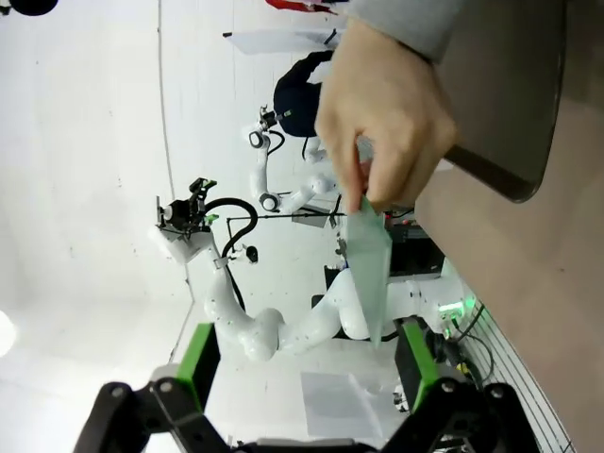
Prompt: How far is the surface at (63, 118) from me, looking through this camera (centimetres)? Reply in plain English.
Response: Seen from the camera, the surface at (63, 118) lies at a depth of 283.1 centimetres.

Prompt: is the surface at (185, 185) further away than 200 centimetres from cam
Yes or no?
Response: Yes

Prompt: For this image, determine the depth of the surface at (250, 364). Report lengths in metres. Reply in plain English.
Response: The surface at (250, 364) has a depth from the camera of 3.066 metres.

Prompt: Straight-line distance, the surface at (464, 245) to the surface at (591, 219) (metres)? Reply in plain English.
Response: The real-world distance between the surface at (464, 245) and the surface at (591, 219) is approximately 0.387 metres.

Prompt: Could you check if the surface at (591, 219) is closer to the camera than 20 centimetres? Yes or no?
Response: No

